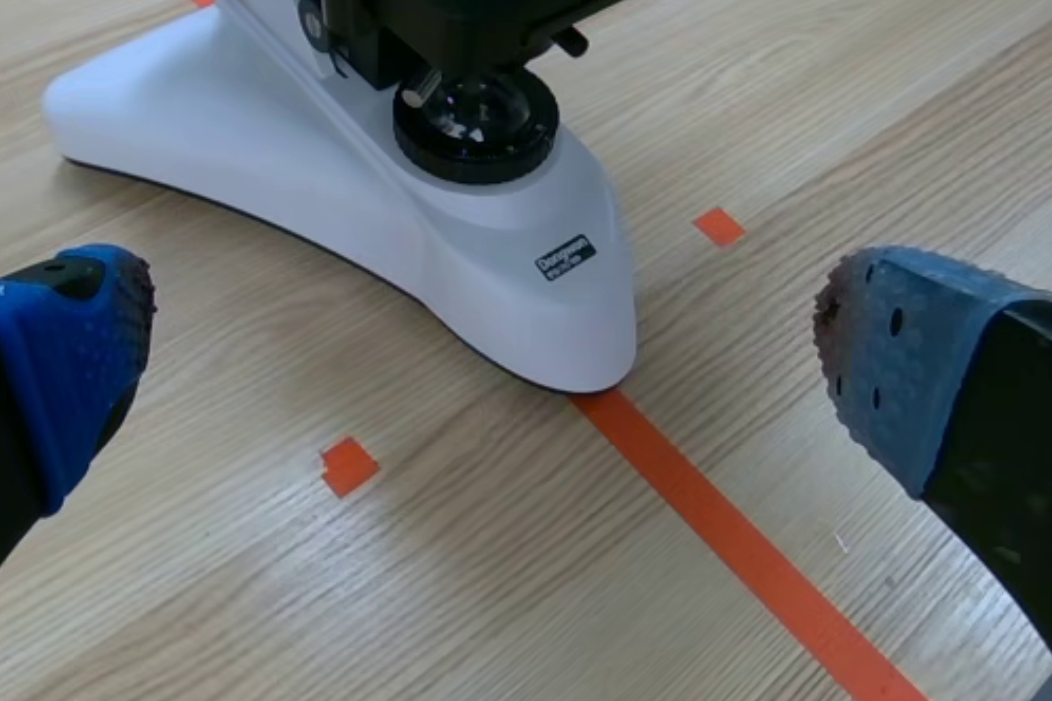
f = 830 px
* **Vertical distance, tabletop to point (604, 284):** 5.0 cm.
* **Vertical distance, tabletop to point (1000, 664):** 0.0 cm.
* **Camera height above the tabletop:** 30.0 cm.
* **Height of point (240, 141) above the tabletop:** 4.9 cm.
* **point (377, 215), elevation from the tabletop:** 5.2 cm.
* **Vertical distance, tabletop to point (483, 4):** 18.0 cm.
